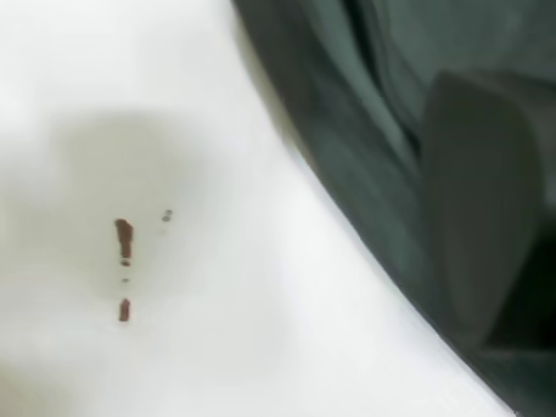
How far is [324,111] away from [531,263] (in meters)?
0.09

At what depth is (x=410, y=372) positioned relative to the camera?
159 millimetres

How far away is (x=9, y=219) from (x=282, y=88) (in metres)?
0.07

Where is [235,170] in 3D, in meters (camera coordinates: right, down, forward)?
(-0.011, -0.009, 0.156)

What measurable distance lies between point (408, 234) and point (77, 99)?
0.08m

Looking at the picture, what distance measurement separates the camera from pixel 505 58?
14.5 cm

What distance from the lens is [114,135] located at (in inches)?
6.03

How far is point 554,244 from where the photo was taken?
0.07 meters

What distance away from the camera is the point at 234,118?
15.6cm

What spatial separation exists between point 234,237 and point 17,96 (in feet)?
0.20

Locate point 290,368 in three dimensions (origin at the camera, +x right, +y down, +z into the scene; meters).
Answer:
(0.002, 0.036, 0.156)

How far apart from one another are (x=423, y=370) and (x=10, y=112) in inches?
4.48

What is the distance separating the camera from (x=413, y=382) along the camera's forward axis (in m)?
0.16

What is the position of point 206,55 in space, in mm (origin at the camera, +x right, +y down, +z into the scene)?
(-18, -37, 156)

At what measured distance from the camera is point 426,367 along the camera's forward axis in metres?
0.16

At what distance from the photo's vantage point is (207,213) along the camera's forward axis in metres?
0.15

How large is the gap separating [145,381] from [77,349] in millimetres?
17

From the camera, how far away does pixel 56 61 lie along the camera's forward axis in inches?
5.99
